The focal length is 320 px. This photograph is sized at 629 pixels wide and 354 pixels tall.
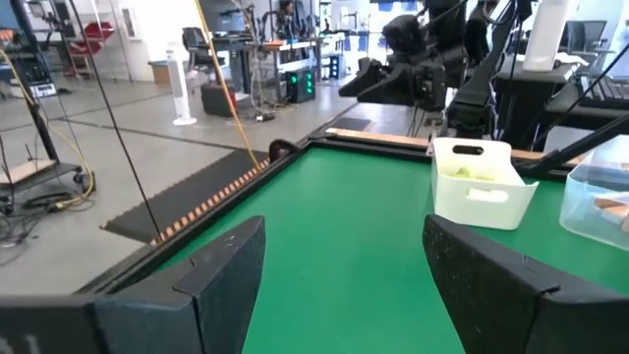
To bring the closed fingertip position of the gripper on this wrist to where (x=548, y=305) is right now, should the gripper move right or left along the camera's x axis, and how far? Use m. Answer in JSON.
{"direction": "right", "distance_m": 0.031}

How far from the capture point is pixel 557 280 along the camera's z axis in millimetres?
62

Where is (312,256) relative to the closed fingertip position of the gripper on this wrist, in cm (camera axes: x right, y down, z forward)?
(-1.7, 8.4, 32.3)

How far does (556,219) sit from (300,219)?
407 mm

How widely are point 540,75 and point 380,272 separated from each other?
0.906 m

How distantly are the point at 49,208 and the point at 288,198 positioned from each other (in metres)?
2.411

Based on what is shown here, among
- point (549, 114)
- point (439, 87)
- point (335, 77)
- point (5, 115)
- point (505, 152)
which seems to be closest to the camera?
point (439, 87)

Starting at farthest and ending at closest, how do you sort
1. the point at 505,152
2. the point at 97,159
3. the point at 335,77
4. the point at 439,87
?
the point at 335,77 > the point at 97,159 > the point at 505,152 > the point at 439,87

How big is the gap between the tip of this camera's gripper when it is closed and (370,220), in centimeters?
40.7

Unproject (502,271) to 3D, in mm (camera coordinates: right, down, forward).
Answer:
(40, 20, 68)

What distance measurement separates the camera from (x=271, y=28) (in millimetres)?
4708

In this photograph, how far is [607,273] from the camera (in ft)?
1.283

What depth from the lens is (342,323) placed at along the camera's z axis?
1.095 ft

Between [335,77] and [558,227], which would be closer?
[558,227]

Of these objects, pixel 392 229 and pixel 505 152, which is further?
pixel 505 152

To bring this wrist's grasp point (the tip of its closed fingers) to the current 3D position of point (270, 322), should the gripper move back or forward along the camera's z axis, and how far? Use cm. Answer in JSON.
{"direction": "forward", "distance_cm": 22.7}

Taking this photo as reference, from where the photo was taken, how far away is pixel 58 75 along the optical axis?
206.24 inches

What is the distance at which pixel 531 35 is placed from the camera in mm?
945

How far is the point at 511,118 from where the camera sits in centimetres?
100.1

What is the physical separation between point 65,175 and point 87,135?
1.298m

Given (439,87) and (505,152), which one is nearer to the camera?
(439,87)

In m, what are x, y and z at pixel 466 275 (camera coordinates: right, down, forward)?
(0.039, 0.025, 0.082)

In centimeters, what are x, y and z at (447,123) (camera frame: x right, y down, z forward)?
(28.3, -12.3, 68.9)

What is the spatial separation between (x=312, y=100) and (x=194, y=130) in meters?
2.006

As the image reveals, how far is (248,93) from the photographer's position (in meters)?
4.680

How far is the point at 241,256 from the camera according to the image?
81mm

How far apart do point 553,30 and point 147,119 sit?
434.4 centimetres
